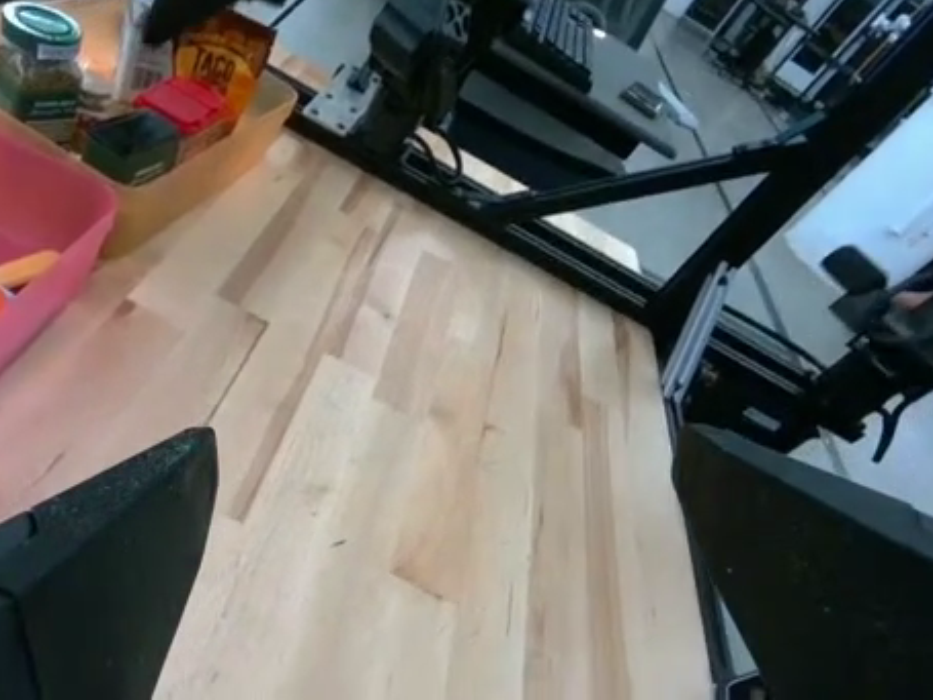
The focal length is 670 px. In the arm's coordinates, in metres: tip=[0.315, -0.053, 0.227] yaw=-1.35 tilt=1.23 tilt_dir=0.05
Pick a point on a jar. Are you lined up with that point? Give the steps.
Jar: at (33, 91)
Spot straight below the gripper: below the image
Gap right in the image: about -0.178 m
Gap up in the image: about 0.345 m
Image right, in the arm's axes = (cos(yaw), sin(yaw)) = (cos(-1.35), sin(-1.35)) = (0.219, -0.976)
Image up, in the arm's axes = (-sin(yaw), cos(yaw)) = (0.976, 0.219)
Move = gap right * image right + gap up * image up = -0.178 * (0.219, -0.976) + 0.345 * (0.976, 0.219) = (0.298, 0.249) m
New position = tip + move = (0.315, -0.053) + (0.298, 0.249) = (0.613, 0.196) m
Distance to move = sqrt(0.298^2 + 0.249^2) = 0.388 m
Lined up (within 0.02 m)? 0.388 >= 0.02, so no
